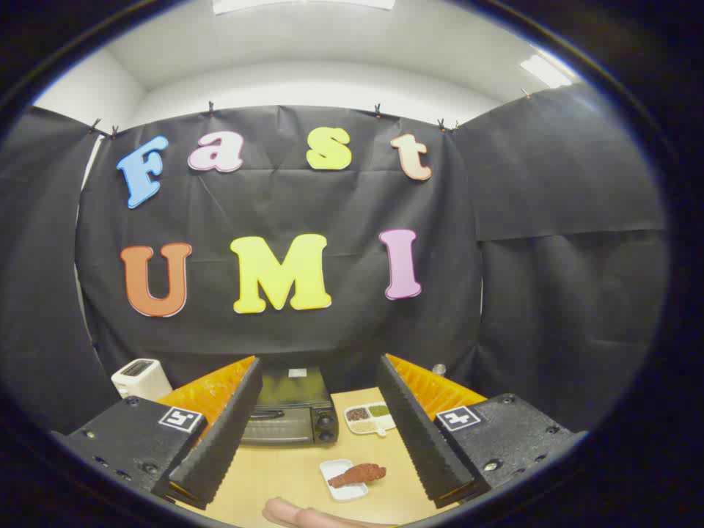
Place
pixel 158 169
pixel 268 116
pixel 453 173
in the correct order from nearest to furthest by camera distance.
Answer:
pixel 158 169 < pixel 268 116 < pixel 453 173

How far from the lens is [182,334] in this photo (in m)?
0.711

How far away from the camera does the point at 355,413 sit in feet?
2.098

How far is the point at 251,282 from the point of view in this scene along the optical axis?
81.3cm

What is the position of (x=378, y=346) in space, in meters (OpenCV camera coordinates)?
(0.117, 0.394, 0.934)

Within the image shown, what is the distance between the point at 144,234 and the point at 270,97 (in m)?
0.993

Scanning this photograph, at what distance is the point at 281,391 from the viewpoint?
52.2 cm

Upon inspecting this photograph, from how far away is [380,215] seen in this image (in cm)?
96.1

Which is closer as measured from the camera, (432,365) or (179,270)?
(179,270)

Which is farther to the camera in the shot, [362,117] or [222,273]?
[362,117]

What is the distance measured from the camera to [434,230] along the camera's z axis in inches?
40.27

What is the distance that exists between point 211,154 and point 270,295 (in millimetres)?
743

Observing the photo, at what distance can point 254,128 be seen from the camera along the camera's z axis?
0.830 meters

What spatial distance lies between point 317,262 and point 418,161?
0.737 m

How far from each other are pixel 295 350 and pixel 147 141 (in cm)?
137.1

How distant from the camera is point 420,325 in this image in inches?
38.89

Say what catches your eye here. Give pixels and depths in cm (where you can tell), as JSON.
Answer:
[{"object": "toaster oven", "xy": [292, 407]}, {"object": "small white dish", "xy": [350, 492]}, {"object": "divided tray", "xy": [370, 419], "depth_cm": 60.3}, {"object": "white pop-up toaster", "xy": [140, 379], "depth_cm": 43.9}, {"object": "wooden table", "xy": [286, 476]}]

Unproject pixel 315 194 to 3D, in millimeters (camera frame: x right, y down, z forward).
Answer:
(-138, -316, 893)
